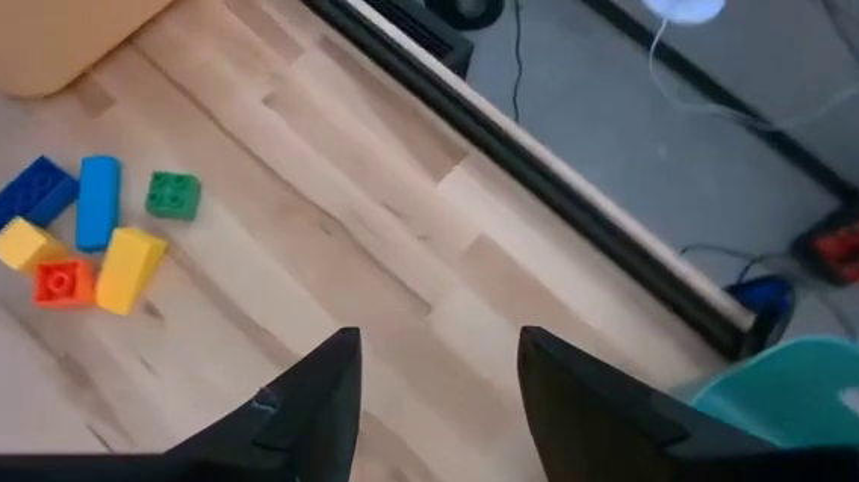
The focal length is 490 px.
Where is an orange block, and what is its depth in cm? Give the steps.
Position in the image: (65, 277)
Endpoints: (64, 260), (64, 307)
Apparent size = 307 - 260 = 47 px
True size: about 3.5 cm
Distance = focal length * true size / apparent size = 490 * 3.5 / 47 = 36.5 cm
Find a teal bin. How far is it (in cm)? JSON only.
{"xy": [805, 395], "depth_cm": 30.6}
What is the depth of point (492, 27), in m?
1.49
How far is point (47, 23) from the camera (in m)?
0.36
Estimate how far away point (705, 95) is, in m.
1.45
